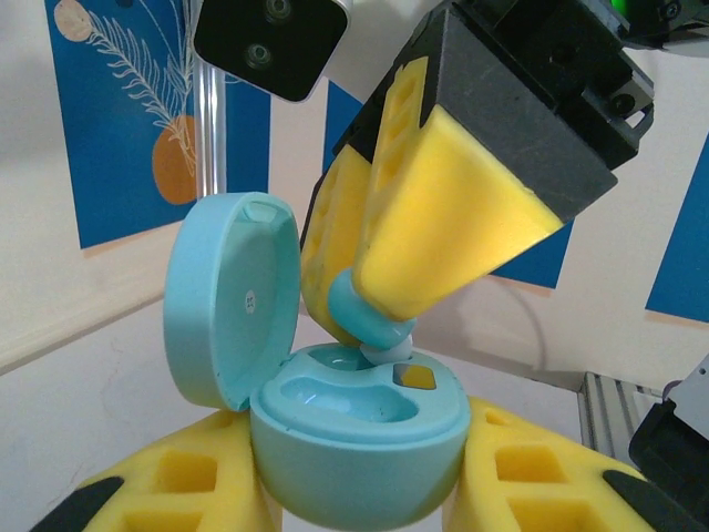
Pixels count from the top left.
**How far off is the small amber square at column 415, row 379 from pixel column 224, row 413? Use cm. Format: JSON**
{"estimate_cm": 3.7}

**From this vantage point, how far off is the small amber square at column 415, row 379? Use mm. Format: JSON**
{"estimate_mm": 87}

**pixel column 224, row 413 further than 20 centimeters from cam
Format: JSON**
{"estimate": false}

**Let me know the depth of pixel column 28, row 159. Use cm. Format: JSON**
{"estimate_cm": 55.3}

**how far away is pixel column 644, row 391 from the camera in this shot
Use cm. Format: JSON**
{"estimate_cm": 65.4}

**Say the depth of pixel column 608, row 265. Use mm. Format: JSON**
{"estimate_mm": 637}

